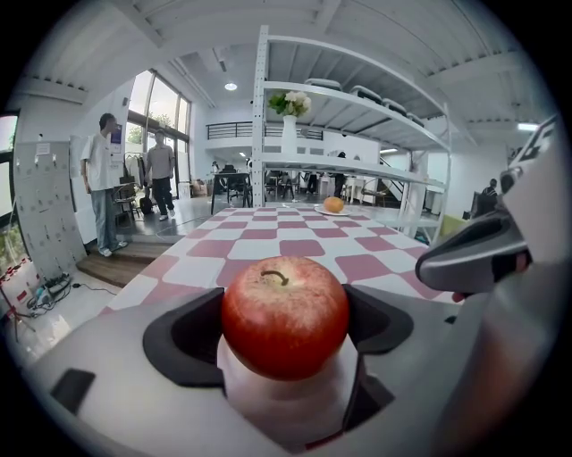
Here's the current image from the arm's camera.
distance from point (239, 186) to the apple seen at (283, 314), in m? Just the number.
3.97

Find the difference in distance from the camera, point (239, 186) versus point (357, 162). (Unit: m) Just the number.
2.89

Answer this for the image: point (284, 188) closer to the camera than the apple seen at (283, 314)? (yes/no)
no

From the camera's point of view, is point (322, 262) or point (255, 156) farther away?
point (255, 156)

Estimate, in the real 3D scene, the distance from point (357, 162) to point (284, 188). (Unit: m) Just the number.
4.07

